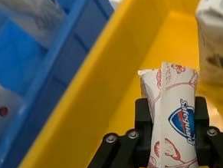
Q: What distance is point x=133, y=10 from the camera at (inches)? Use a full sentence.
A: Point x=133, y=10 is at a depth of 11.0 inches.
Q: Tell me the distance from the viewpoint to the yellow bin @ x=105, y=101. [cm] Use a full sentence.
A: The yellow bin @ x=105, y=101 sits 27.7 centimetres from the camera.
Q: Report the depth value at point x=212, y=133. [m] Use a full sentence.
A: From where the picture was taken, point x=212, y=133 is about 0.150 metres away.
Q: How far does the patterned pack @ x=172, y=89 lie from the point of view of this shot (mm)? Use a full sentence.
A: Relative to the camera, the patterned pack @ x=172, y=89 sits at a depth of 163 millimetres.
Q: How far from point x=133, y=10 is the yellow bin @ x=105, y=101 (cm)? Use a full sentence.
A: The estimated distance from point x=133, y=10 to the yellow bin @ x=105, y=101 is 8.8 centimetres.
